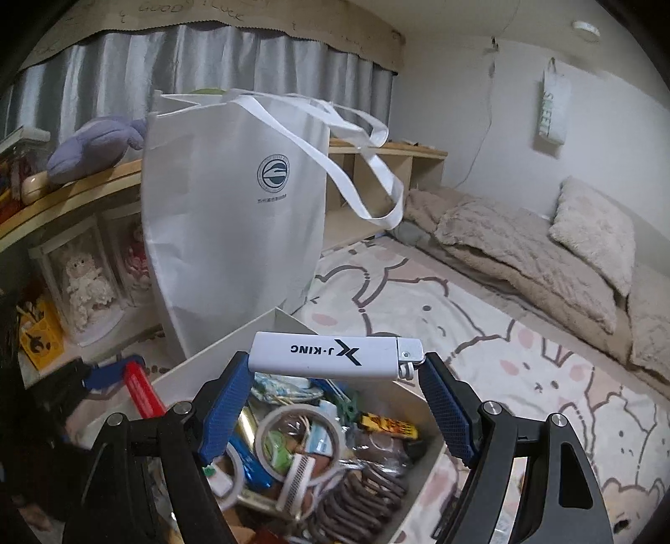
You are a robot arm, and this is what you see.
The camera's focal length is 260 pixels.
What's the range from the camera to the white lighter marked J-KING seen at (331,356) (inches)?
About 4.2 inches
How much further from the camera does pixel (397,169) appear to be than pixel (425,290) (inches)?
About 9.2 inches
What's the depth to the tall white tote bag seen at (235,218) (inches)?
About 10.1 inches
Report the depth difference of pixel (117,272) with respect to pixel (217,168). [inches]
About 6.4 inches
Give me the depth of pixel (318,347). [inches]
About 4.4 inches
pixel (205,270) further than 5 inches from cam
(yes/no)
Yes
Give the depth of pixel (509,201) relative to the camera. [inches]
About 34.8 inches
